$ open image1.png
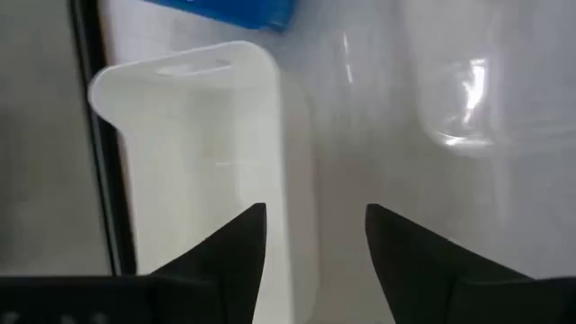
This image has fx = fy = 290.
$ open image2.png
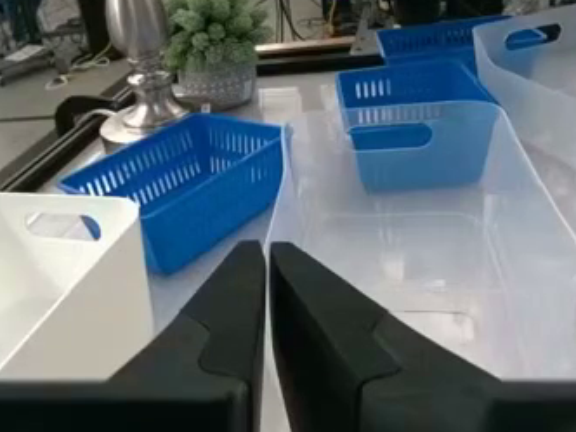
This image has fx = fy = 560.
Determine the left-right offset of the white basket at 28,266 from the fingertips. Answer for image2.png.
143mm left or so.

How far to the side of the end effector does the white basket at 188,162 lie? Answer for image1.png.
105mm left to line up with the white basket at 188,162.

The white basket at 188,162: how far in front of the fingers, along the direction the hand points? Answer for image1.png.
157mm or so.

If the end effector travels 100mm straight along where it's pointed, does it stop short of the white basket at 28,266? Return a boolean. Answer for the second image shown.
True

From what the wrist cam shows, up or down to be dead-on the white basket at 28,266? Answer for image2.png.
Nudge it down.

